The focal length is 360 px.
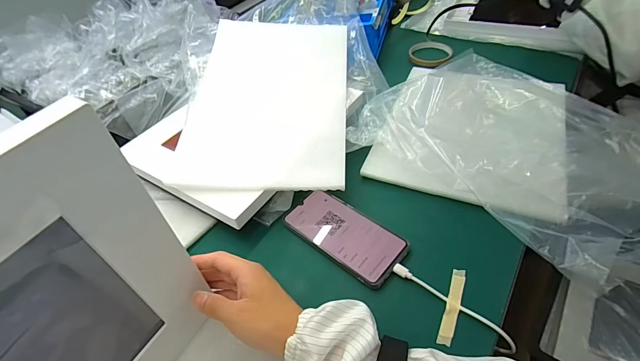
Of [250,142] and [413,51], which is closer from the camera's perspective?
[250,142]

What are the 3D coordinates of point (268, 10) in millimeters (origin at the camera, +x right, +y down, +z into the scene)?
(-91, -304, 641)

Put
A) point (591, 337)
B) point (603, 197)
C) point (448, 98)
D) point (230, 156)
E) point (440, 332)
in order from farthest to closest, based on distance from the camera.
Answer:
point (591, 337), point (448, 98), point (230, 156), point (603, 197), point (440, 332)

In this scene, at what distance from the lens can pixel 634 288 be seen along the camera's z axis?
76.4 cm

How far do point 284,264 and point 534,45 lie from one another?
623 millimetres

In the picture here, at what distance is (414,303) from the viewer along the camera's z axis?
14.71 inches

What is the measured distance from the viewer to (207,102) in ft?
1.753

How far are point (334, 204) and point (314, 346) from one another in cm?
21.7

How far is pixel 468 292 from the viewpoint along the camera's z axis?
375 mm

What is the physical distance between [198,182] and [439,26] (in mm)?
604

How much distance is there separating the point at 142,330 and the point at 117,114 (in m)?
0.380

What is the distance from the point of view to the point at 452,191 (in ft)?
1.463

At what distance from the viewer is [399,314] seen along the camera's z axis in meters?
0.368

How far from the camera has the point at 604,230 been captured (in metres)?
0.386

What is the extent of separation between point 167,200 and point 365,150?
27.4 cm

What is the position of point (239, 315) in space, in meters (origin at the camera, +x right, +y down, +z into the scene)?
(-0.068, 0.112, 0.299)

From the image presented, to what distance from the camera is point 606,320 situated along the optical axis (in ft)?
2.397

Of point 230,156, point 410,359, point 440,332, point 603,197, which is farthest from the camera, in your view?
point 230,156

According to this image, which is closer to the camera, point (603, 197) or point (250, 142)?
point (603, 197)

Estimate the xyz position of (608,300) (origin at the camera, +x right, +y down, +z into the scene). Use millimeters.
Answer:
(611, 255, 760)

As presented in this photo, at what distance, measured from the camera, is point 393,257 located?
401mm

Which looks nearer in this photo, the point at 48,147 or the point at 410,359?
the point at 48,147

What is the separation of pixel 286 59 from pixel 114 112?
28.3 centimetres
